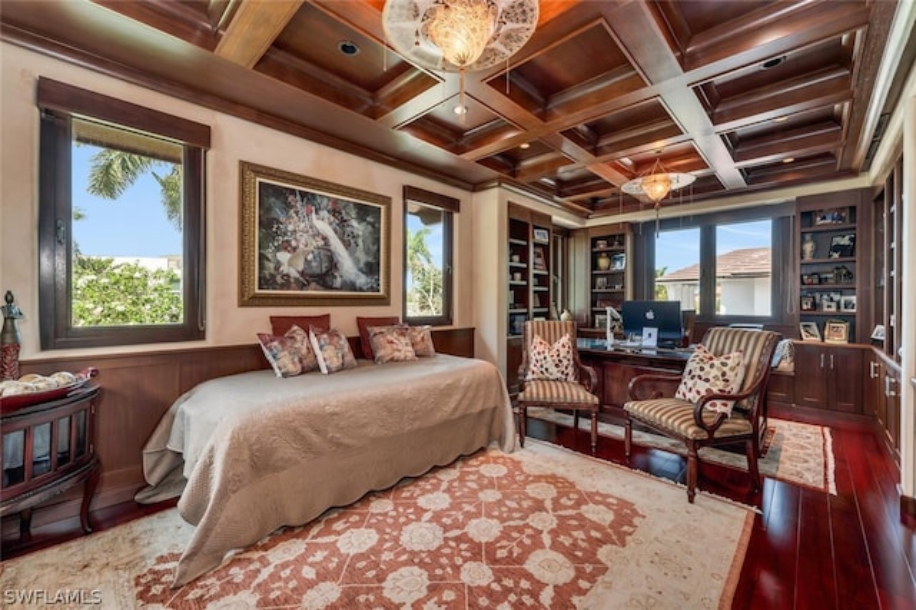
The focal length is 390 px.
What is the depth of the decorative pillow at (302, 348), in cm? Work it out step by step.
Edges: (291, 326), (314, 370)
Actual span ≈ 38.7 cm
Apparent span = √((314 − 291)² + (370 − 326)²) = 50 px
Depth = focal length × actual span / apparent span = 390 × 38.7 / 50 = 301.9 cm
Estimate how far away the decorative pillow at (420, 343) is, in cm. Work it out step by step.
Edges: (419, 325), (424, 357)
Actual span ≈ 32.4 cm
Apparent span = √((424 − 419)² + (357 − 325)²) = 32 px
Depth = focal length × actual span / apparent span = 390 × 32.4 / 32 = 394.9 cm
